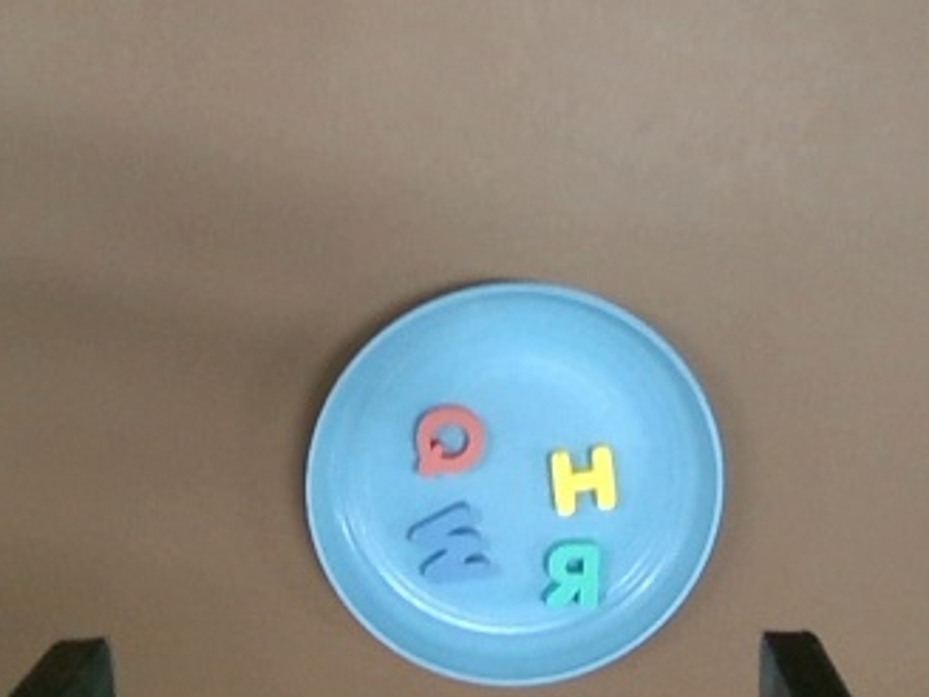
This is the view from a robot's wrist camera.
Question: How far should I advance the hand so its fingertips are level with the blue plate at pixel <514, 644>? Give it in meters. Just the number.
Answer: 0.35

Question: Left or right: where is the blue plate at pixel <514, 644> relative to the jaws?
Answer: right

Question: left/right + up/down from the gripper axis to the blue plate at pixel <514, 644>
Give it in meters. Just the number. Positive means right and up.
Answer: (0.01, -0.18)

